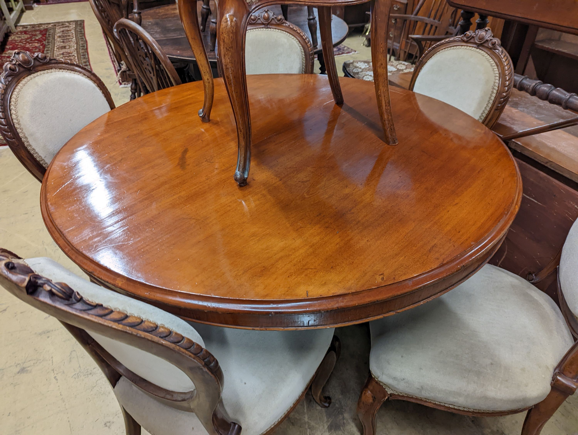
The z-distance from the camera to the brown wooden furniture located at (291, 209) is 101.2 centimetres.
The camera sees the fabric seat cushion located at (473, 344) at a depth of 109.5 centimetres.
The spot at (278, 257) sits 89.2 centimetres from the camera.
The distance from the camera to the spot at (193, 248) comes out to 91.3 centimetres.
